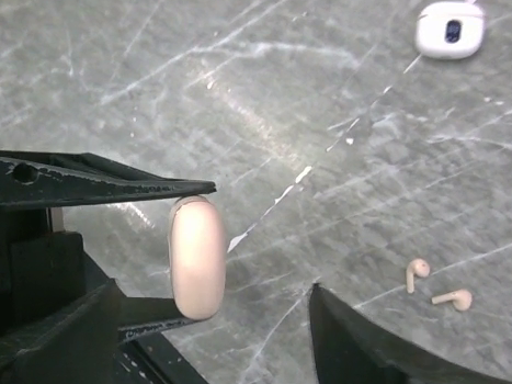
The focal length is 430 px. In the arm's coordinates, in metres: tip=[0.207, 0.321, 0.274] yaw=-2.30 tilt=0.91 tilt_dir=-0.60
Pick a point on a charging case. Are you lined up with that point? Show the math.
Charging case: at (450, 25)
Spot straight below the gripper: (273, 269)
Gap right in the image ≈ 0.150 m
Gap up in the image ≈ 0.204 m
Image right, in the arm's axes = (cos(yaw), sin(yaw)) = (cos(-2.30), sin(-2.30)) = (-0.666, -0.746)
Image up, in the arm's axes = (-sin(yaw), cos(yaw)) = (0.746, -0.666)
Move = gap right * image right + gap up * image up = 0.150 * (-0.666, -0.746) + 0.204 * (0.746, -0.666) = (0.052, -0.248) m
New position = tip + move = (0.207, 0.321) + (0.052, -0.248) = (0.259, 0.073) m
Distance to move = sqrt(0.052^2 + (-0.248)^2) = 0.253 m
Lined up (within 0.02 m)? 0.253 >= 0.02, so no
